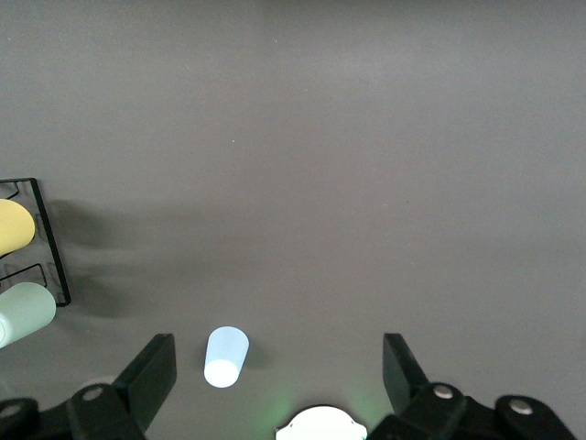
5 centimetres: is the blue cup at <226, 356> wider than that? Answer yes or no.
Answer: Yes
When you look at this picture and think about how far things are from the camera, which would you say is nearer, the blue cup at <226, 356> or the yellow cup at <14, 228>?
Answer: The yellow cup
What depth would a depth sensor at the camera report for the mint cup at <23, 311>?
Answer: 49.1 centimetres
